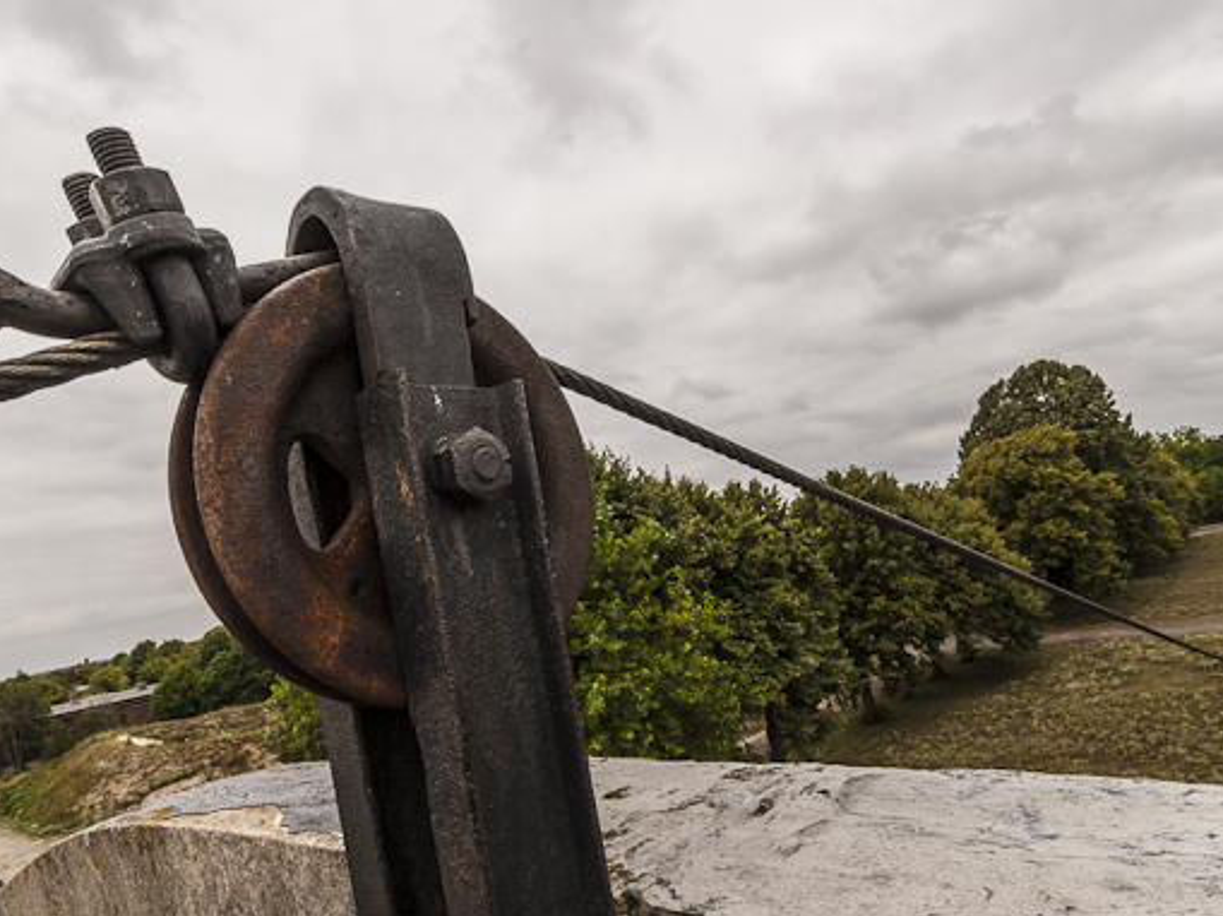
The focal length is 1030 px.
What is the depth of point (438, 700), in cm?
41.9
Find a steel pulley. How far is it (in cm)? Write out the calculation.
Position in the image: (318, 486)
Edges: (203, 592), (520, 337)
Apparent span = sqrt((520 - 203)^2 + (592 - 337)^2) = 407 px
Actual span: about 16.8 cm
Distance from the camera = focal length * actual span / apparent span = 1030 * 16.8 / 407 = 42.5 cm
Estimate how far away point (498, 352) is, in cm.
45.2
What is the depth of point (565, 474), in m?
0.46
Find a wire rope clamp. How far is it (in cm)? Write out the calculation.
Position in the image: (150, 260)
Edges: (90, 133), (207, 369)
Apparent span = sqrt((207 - 90)^2 + (369 - 133)^2) = 263 px
Actual span: about 10.7 cm
Distance from the camera = focal length * actual span / apparent span = 1030 * 10.7 / 263 = 41.9 cm
